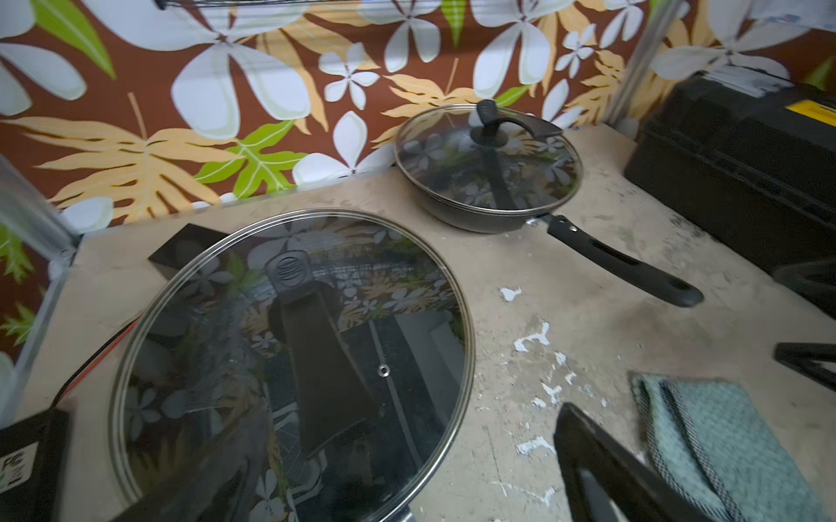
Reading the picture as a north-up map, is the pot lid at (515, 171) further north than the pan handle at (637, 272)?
Yes
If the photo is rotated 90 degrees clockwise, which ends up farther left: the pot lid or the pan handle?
The pan handle
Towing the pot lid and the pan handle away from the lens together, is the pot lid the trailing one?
No
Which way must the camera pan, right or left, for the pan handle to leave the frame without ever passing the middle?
Left
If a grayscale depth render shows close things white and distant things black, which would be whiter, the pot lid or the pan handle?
The pan handle
